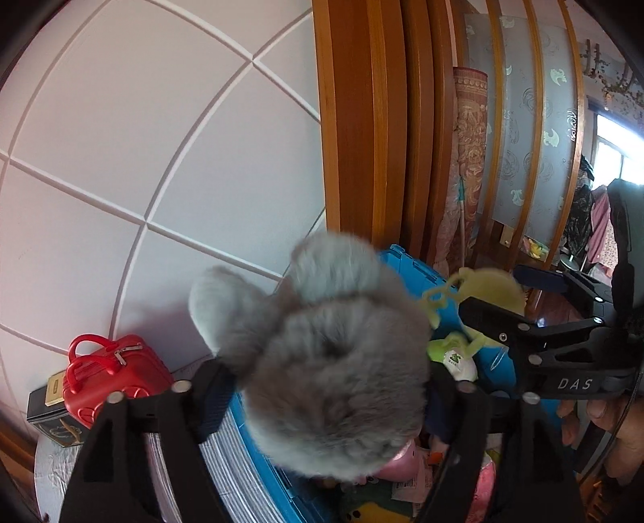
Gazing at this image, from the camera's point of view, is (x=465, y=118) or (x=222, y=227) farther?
(x=465, y=118)

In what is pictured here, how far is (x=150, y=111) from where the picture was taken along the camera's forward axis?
12.49 inches

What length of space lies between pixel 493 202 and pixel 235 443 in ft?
5.67

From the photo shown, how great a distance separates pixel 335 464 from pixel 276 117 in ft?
2.00

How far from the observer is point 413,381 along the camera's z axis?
3.52 inches

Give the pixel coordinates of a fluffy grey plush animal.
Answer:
(333, 362)

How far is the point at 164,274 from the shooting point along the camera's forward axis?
49.7 cm

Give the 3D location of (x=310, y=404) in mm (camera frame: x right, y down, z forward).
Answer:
(-4, 52, 87)

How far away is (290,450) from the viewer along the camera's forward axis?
0.08 m

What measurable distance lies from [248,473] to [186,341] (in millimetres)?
397

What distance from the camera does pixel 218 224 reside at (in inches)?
20.98

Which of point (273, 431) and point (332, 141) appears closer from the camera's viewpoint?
point (273, 431)

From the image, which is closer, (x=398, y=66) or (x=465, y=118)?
(x=398, y=66)

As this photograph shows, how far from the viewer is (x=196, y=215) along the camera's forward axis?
49.1 centimetres

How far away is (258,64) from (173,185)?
32.8 cm

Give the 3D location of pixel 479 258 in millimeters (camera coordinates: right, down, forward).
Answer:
(1156, -99, 1533)

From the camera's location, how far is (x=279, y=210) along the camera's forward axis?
2.027 ft

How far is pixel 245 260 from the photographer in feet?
2.05
